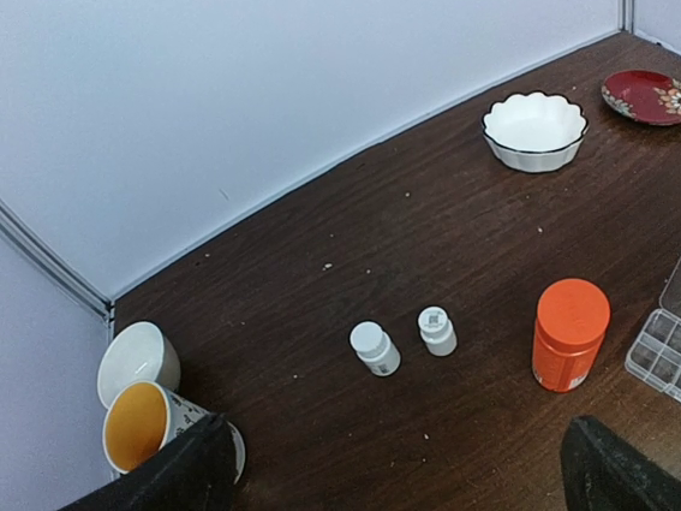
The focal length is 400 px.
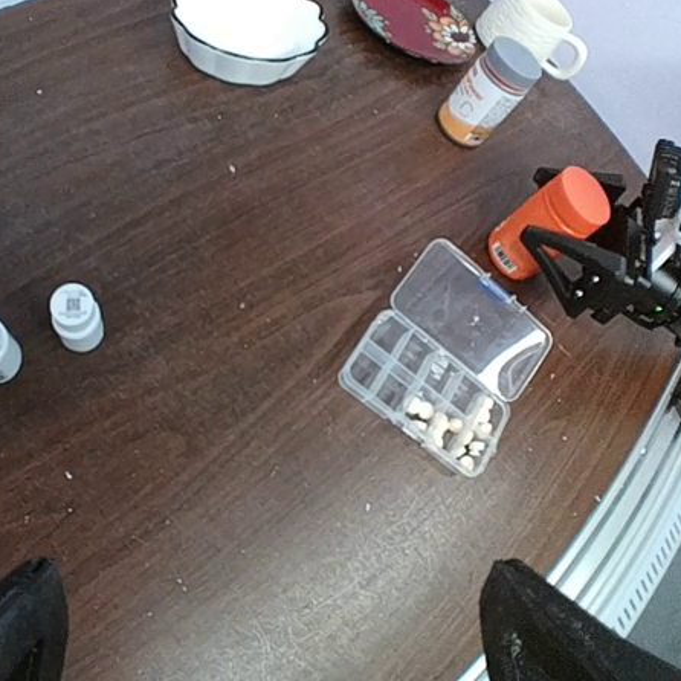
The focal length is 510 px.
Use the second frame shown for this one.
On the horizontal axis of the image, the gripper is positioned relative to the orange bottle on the left.
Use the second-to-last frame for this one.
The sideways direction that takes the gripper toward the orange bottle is right.
